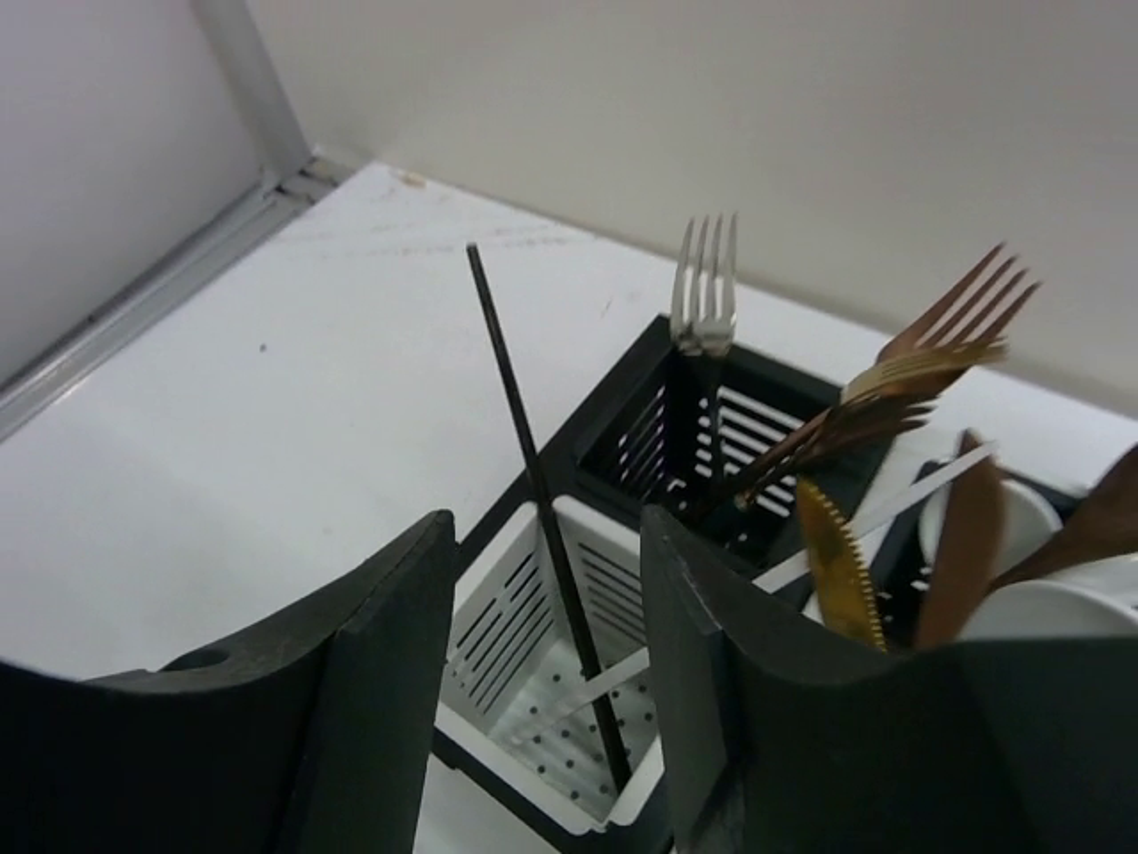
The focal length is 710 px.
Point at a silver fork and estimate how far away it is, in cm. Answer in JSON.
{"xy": [701, 324], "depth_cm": 28.0}
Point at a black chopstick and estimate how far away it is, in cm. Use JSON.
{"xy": [575, 612], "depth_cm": 25.3}
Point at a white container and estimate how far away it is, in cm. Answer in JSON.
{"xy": [511, 657], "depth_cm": 28.9}
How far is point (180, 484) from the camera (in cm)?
43.5
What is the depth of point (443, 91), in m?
0.528
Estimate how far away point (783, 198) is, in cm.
43.4
